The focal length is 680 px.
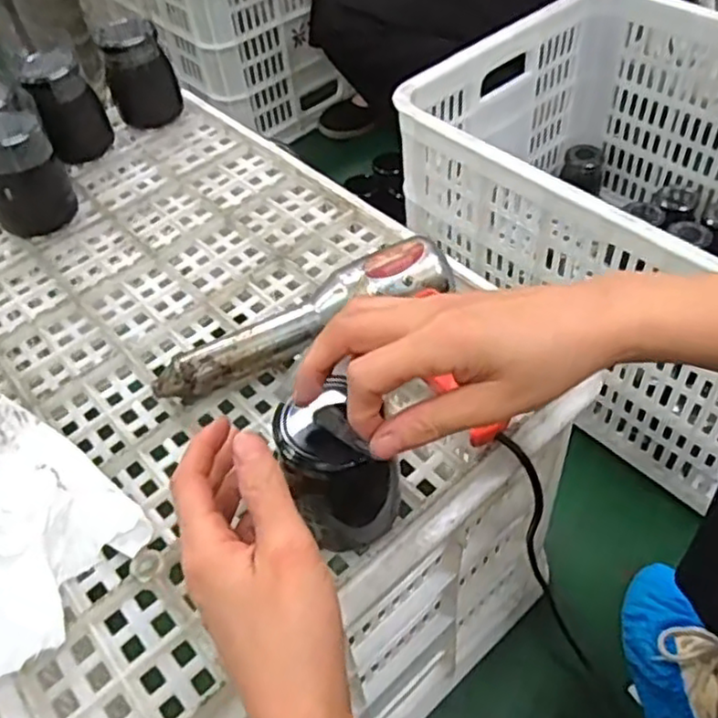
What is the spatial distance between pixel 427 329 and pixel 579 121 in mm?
901

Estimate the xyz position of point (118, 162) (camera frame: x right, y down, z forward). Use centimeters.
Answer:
(-24.3, -19.9, 69.0)

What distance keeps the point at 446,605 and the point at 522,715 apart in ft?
0.669

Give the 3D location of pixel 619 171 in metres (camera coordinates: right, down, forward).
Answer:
(0.417, -0.300, 1.087)

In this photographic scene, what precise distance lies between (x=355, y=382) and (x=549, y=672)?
52.4cm

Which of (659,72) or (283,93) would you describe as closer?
(659,72)

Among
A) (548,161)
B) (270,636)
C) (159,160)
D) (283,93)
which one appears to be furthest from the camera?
(283,93)

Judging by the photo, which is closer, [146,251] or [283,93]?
[146,251]

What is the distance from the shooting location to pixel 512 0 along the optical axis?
97.4 centimetres

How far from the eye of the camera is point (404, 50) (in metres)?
1.046

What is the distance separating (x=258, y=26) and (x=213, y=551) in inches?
43.50

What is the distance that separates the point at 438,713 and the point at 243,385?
1.321 ft

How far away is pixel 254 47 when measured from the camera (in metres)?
1.189

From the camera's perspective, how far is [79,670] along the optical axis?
1.232 feet

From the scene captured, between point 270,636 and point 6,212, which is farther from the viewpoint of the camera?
point 6,212

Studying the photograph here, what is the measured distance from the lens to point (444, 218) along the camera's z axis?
2.814ft

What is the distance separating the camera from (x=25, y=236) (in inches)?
24.33

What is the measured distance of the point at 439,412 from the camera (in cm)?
29.9

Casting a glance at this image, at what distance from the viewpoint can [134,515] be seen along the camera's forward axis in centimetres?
40.9

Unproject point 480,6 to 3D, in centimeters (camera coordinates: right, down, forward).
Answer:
(17.6, -50.9, 98.1)

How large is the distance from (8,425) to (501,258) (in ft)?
1.807

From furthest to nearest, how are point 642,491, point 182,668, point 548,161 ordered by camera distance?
point 548,161
point 642,491
point 182,668

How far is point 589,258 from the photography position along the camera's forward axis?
677 mm
